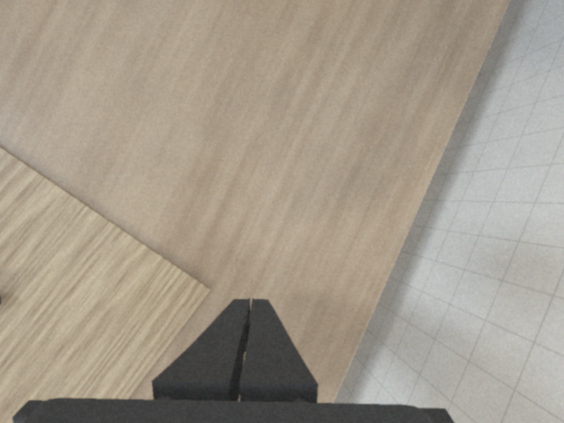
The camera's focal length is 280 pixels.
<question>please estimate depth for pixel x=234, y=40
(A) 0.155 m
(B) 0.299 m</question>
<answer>A</answer>
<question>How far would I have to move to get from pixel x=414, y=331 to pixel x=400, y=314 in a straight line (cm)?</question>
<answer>2.1 cm</answer>
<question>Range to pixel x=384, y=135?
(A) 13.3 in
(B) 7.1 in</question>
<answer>B</answer>
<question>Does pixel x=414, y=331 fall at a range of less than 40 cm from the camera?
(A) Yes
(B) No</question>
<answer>A</answer>
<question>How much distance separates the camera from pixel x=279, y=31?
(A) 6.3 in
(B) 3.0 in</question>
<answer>A</answer>
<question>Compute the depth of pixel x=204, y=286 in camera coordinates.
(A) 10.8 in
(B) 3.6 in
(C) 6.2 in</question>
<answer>C</answer>
